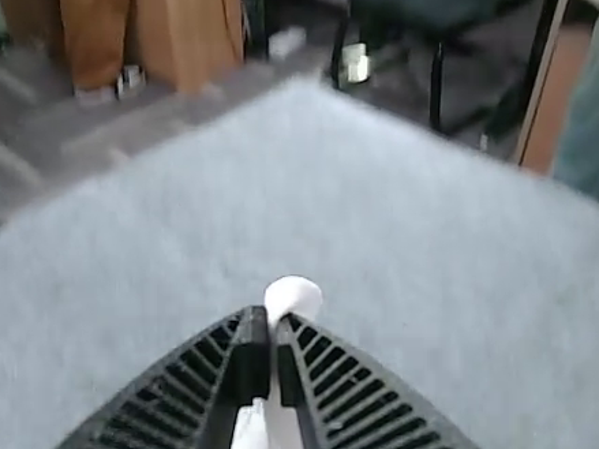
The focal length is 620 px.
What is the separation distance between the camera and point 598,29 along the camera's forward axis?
1.02 m

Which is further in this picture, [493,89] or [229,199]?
[493,89]

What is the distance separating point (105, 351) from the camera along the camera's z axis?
43.1 centimetres

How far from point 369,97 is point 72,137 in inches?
37.19

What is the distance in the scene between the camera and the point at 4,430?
1.276 ft

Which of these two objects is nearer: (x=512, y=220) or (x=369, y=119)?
(x=512, y=220)

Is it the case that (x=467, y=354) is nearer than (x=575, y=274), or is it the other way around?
(x=467, y=354)

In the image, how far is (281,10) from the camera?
8.610 feet

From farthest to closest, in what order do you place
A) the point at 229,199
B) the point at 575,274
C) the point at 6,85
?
the point at 6,85 > the point at 229,199 > the point at 575,274

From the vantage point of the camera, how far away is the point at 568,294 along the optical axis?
473mm

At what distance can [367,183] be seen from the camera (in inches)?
22.22

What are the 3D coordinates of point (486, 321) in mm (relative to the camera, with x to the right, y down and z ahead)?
(136, 70, 454)

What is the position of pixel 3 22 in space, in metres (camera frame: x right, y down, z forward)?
(-1.156, -0.789, 2.431)

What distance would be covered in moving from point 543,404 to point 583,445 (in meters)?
0.03

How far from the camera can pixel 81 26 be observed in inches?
79.20

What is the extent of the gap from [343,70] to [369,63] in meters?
0.10

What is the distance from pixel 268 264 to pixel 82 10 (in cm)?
178.1

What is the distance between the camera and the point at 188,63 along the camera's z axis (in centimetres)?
217.2

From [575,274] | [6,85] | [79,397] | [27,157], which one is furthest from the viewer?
[6,85]

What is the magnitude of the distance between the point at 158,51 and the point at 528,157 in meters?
1.34

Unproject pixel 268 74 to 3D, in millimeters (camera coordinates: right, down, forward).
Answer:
(-112, -535, 2208)

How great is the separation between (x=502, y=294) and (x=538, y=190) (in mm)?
135

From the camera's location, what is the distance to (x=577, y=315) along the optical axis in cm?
45.9
